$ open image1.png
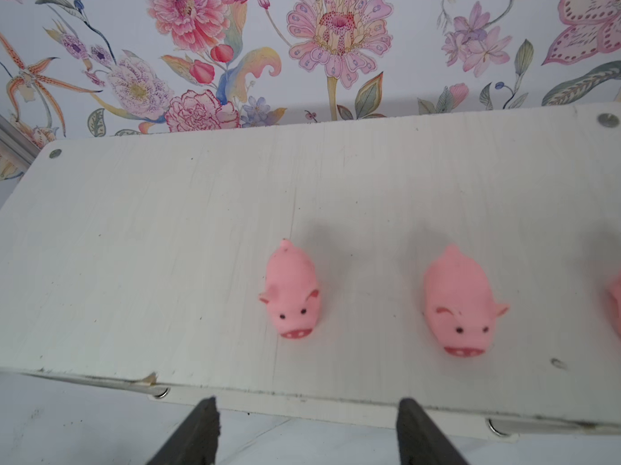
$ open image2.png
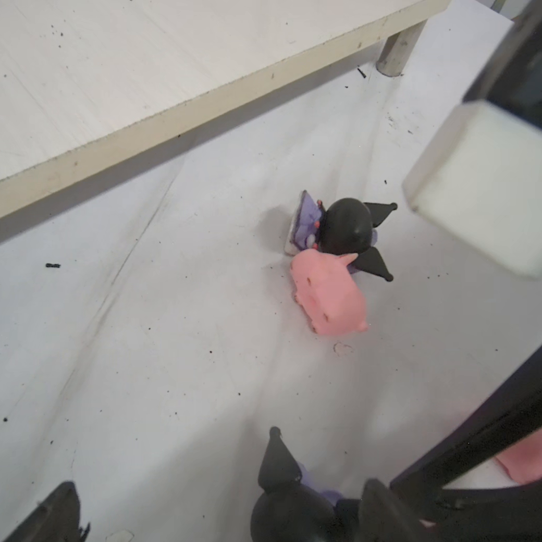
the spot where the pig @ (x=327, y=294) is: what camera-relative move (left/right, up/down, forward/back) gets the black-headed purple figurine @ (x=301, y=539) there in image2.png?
right 25 mm, up 82 mm, forward 52 mm
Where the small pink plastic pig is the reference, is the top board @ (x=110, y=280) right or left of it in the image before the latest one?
left
